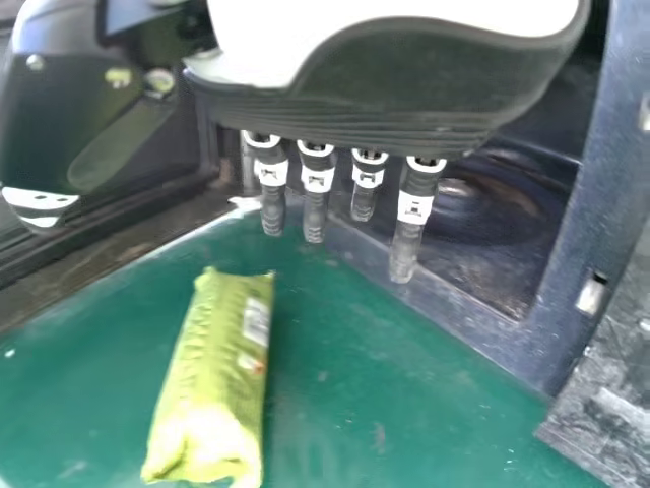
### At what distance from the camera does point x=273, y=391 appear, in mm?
around 209 mm

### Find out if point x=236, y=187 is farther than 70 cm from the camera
no

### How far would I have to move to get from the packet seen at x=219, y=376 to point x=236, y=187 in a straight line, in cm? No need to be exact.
around 25 cm

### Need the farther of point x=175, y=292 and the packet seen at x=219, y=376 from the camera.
point x=175, y=292

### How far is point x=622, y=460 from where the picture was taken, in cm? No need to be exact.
around 12 cm

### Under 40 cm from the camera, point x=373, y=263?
yes

